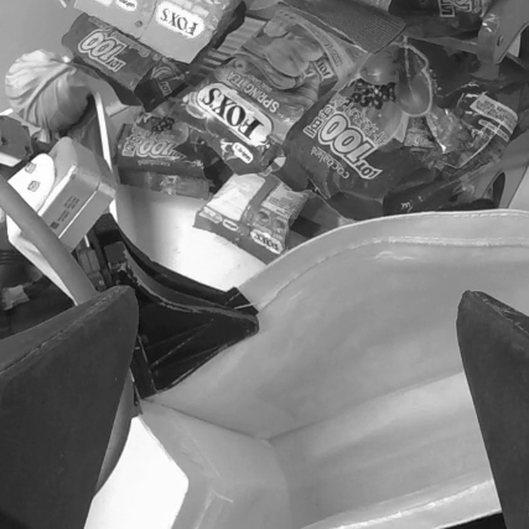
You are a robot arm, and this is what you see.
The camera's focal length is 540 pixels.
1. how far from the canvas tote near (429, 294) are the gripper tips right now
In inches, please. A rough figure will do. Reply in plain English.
It's 11 inches.
